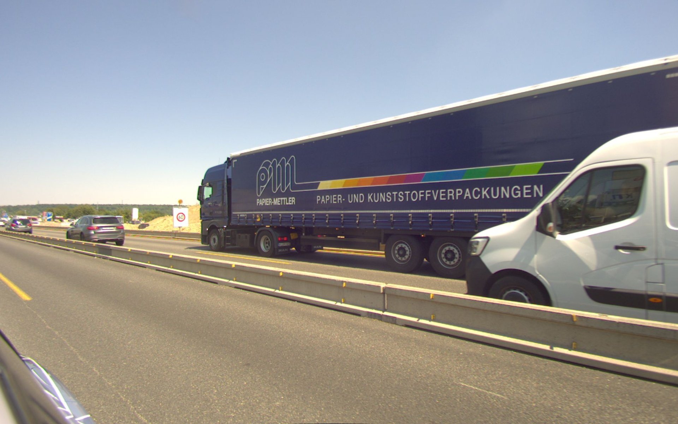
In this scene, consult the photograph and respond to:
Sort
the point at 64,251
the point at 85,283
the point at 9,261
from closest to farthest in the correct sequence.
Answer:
the point at 85,283
the point at 9,261
the point at 64,251

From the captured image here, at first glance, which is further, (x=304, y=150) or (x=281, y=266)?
(x=304, y=150)

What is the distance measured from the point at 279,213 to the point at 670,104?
32.9 ft

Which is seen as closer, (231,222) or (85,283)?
(85,283)

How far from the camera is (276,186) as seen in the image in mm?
12424

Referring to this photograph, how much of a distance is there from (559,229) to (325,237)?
8948 mm

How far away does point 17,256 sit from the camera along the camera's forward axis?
14827 millimetres

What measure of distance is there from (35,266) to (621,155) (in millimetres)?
14624

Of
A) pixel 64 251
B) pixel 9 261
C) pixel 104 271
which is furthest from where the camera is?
pixel 64 251

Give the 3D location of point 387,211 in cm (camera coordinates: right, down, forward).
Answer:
(142, 1, 939)

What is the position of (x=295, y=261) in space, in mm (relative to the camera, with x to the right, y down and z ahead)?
(-1324, 1674, 12049)

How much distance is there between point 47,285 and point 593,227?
10.4 meters

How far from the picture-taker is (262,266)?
10728 mm

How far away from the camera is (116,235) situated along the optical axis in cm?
1754

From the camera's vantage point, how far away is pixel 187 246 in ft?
61.7

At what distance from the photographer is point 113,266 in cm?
1118

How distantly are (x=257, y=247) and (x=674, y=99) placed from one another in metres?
11.8

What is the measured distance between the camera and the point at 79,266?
11362 millimetres

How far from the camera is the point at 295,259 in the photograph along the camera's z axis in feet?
41.1

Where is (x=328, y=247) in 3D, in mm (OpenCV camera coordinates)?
(-210, 1363, 13401)

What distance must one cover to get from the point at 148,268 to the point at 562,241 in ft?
33.7

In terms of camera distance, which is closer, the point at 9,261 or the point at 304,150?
the point at 304,150

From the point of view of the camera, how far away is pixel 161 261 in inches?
389
